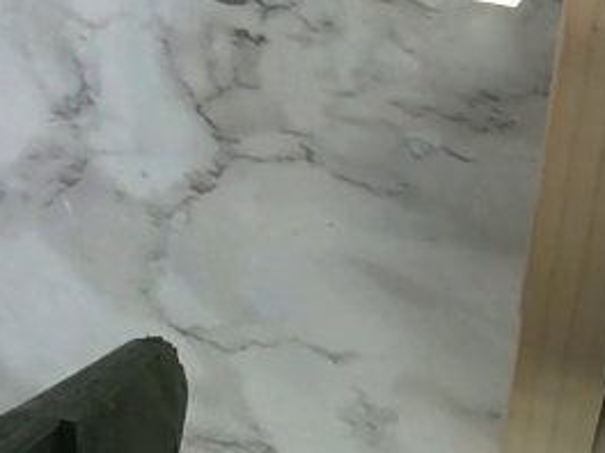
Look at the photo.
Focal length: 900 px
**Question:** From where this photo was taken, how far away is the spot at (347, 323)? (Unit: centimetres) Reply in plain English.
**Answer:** Maybe 19.0 cm.

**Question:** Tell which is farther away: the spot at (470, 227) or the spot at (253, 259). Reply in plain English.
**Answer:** The spot at (253, 259) lies farther out.

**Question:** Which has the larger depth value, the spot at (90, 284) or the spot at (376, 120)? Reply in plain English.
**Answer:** The spot at (90, 284) sits farther back.

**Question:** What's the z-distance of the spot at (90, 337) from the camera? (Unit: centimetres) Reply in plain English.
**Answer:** Looks like 24.9 cm.

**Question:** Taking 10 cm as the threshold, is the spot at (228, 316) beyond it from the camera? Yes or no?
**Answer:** yes

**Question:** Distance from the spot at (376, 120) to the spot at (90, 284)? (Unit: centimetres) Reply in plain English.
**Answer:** ~10.6 cm

